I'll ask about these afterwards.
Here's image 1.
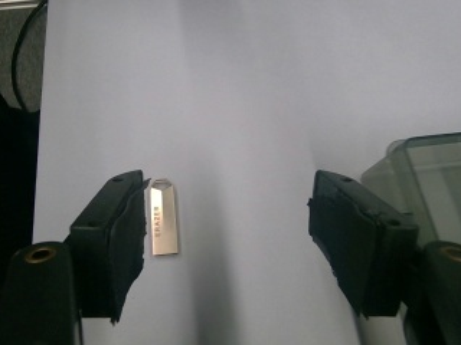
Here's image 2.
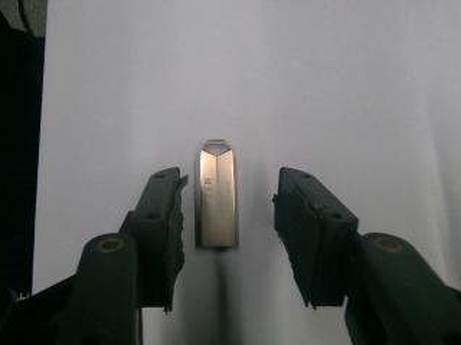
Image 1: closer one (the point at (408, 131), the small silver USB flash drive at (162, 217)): the small silver USB flash drive at (162, 217)
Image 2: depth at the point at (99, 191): 11.1 cm
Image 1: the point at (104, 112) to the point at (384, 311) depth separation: 10.3 cm
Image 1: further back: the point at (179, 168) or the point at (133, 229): the point at (179, 168)
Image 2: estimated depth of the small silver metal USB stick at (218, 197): 11.1 cm
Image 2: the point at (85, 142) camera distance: 11.3 cm
